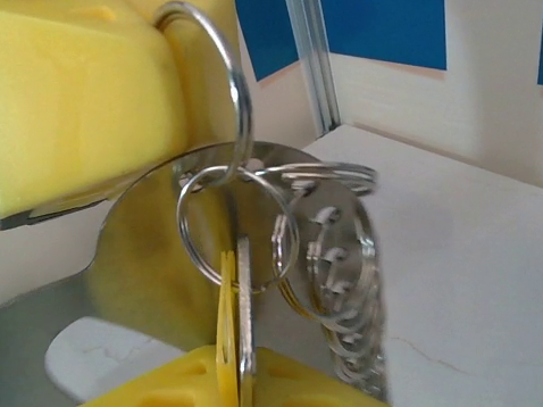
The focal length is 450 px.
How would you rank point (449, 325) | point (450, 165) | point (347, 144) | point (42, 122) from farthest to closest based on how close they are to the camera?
point (347, 144)
point (450, 165)
point (449, 325)
point (42, 122)

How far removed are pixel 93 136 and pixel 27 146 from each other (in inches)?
0.41

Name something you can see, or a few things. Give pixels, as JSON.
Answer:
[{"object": "pale silvery chain", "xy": [354, 302]}, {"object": "key", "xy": [226, 307]}, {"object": "round wire ring", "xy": [235, 92]}]

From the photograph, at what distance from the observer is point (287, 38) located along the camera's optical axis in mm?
812

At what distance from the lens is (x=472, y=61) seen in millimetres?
607

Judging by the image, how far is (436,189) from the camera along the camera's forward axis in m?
0.65

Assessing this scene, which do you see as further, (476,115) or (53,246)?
(53,246)

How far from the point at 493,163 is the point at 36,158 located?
696mm

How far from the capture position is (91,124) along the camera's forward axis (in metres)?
0.06

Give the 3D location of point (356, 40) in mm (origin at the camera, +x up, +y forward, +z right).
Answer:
(272, 762, 140)

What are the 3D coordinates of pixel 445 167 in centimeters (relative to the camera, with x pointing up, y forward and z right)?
(5.3, 68.5, 25.7)

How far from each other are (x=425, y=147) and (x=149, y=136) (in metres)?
0.76

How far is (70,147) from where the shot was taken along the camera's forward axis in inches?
2.31

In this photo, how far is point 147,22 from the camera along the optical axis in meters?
0.06

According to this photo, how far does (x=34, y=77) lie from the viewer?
56 millimetres

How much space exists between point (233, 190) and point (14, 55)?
39mm

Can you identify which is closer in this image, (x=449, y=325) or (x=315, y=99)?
(x=449, y=325)

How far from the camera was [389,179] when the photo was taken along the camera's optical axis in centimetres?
69.8
